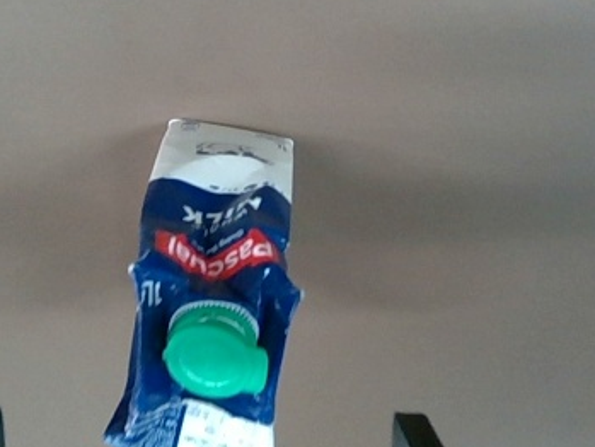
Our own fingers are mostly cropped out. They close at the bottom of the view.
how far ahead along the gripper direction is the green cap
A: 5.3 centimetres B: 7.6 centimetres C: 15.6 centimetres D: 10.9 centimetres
A
